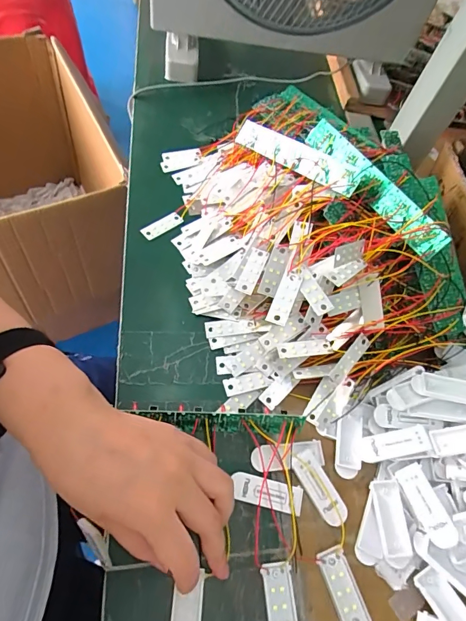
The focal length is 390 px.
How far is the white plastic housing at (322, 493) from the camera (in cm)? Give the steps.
Edge pixels: (297, 453), (342, 525)
Physical size: about 6.6 cm
Apparent size = sqrt((342 - 297)^2 + (525 - 453)^2) = 85 px
Distance from the camera = focal length * physical size / apparent size = 390 * 6.6 / 85 = 30.3 cm
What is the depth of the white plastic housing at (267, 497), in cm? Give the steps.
Edge pixels: (233, 484), (301, 503)
Physical size: about 5.5 cm
Apparent size = sqrt((301 - 233)^2 + (503 - 484)^2) = 71 px
Distance from the camera = focal length * physical size / apparent size = 390 * 5.5 / 71 = 30.2 cm
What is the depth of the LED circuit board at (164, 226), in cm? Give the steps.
Edge pixels: (143, 236), (180, 216)
Physical size: about 4.5 cm
Apparent size = sqrt((180 - 143)^2 + (236 - 216)^2) = 42 px
Distance from the camera = focal length * physical size / apparent size = 390 * 4.5 / 42 = 41.8 cm
